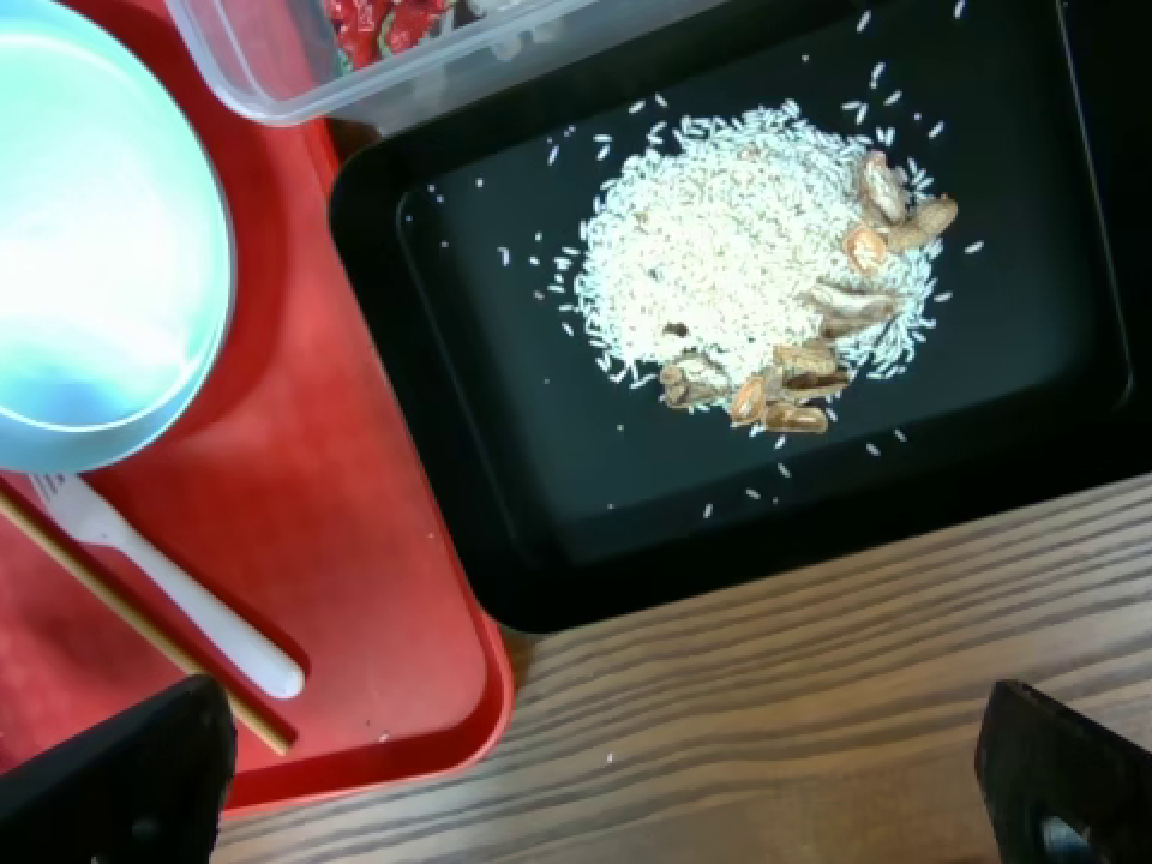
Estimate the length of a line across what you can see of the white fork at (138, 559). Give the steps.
Actual size ≈ 14.8 cm
Endpoints: (39, 475), (296, 695)
Size in the image = √((296 − 39)² + (695 − 475)²) = 338 px
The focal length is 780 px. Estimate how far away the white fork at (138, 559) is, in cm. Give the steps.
Depth = focal length × actual size ÷ size in the image = 780 × 14.8 ÷ 338 = 34.2 cm
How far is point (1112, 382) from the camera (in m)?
0.287
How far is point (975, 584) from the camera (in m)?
0.312
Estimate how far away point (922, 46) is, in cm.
26.7
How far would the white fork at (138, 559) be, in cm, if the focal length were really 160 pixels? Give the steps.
Depth = focal length × actual size ÷ size in the image = 160 × 14.8 ÷ 338 = 7.0 cm
